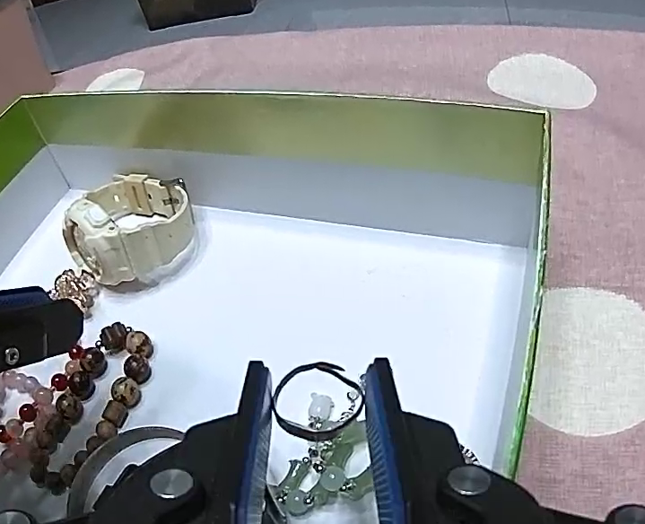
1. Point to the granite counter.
I can't see the granite counter here.
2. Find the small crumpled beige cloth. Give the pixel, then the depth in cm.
This image doesn't seem to have a small crumpled beige cloth in it.
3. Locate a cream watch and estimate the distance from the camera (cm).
(x=132, y=229), 23.6 cm
